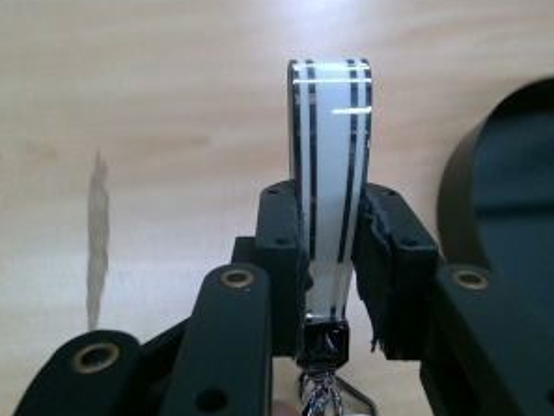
Q1. Could you estimate how far pixel column 332, row 232 is from the camera in m?
A1. 0.098 m

Q2. I'd like to know how much farther pixel column 437, row 13 is than pixel column 232, row 81 from where the camera is. (Unit: m)
A2. 0.033 m

Q3. Checking: how far is pixel column 480, row 79 from my camera right now in m?
A3. 0.233 m

Q4. So how far away from us is pixel column 377, row 277 in this picture in m?
A4. 0.084 m

Q5. How far does pixel column 530, row 21 lie from the point of view of this shot in m?
A5. 0.255 m

Q6. Tell me the distance from the viewpoint to pixel column 204, row 25. (Unit: m)
A6. 0.231 m

